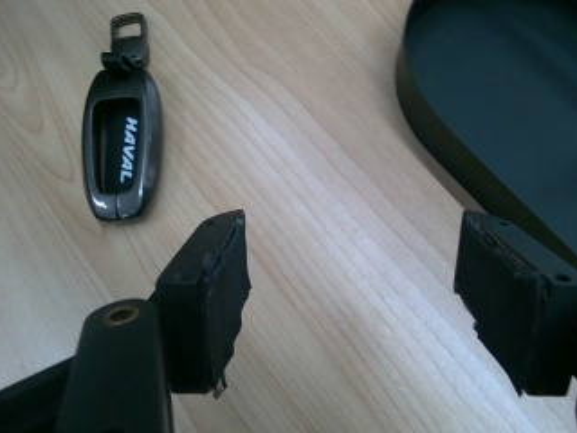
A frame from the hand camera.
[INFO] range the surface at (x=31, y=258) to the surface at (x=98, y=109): 9 centimetres.
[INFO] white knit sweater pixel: No white knit sweater in this image.
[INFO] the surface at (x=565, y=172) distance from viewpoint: 20 centimetres.
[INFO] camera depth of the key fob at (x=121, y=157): 21 centimetres.
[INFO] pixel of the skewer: No skewer in view.
